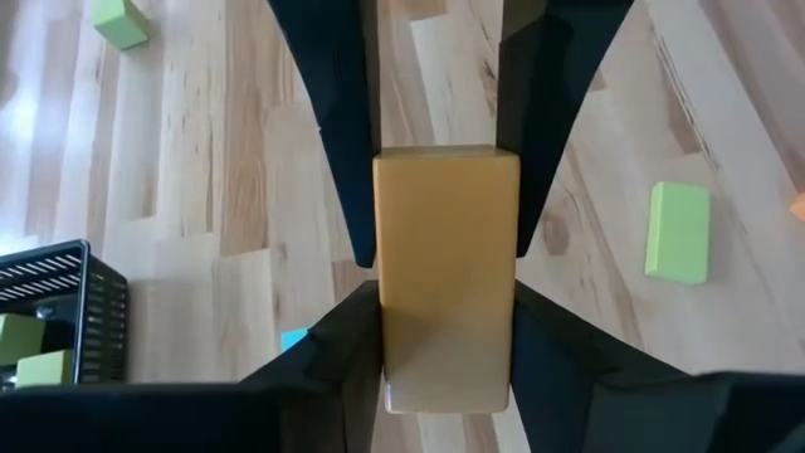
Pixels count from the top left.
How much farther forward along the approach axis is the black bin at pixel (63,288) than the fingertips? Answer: 16.5 cm
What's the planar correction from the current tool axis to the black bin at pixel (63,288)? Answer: Left: 26.1 cm, down: 8.5 cm
